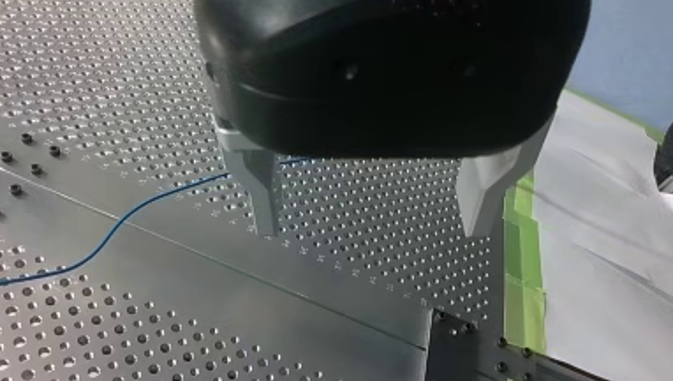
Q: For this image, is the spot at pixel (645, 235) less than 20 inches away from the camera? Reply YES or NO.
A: NO
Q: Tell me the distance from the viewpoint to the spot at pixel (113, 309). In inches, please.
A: 17.6 inches
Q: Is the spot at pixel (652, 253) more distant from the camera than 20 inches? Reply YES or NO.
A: YES
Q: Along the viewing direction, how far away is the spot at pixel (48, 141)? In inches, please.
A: 21.2 inches
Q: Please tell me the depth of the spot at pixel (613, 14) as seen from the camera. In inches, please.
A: 48.8 inches
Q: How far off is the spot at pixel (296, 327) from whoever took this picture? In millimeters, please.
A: 494 millimeters
